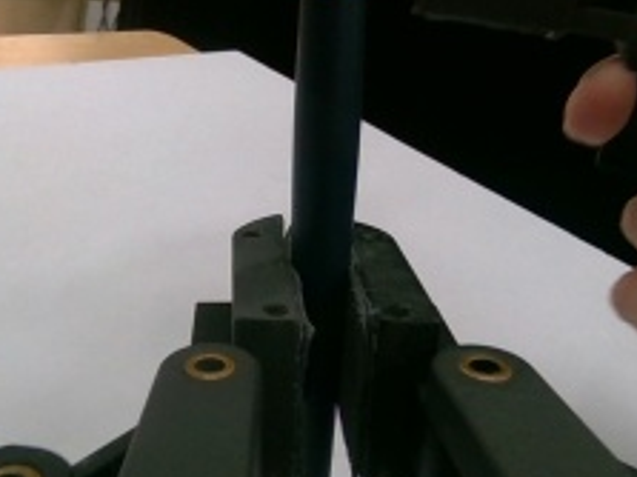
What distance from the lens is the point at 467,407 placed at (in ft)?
0.23

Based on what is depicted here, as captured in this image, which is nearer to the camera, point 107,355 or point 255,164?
point 107,355

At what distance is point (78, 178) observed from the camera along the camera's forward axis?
325 millimetres

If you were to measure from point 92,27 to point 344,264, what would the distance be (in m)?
1.93

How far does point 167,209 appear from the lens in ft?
1.08

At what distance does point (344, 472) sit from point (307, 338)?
0.524 feet

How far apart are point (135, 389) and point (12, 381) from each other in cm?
4.3

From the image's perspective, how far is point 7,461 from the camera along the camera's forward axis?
0.06 metres

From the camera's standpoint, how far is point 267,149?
43.4 cm

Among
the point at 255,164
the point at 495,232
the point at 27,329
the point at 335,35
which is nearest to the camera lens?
the point at 335,35

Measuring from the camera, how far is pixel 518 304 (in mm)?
375

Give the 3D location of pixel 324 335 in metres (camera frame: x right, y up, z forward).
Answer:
(0.001, -0.015, 0.094)

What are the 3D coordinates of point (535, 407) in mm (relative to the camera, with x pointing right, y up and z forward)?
(23, -18, 70)

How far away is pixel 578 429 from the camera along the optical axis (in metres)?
0.07

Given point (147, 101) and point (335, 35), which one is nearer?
point (335, 35)

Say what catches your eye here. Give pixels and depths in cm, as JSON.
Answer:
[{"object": "makeup brush", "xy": [324, 209], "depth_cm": 9.1}]

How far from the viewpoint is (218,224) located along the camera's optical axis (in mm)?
336

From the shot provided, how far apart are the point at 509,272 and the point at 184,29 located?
119.6cm
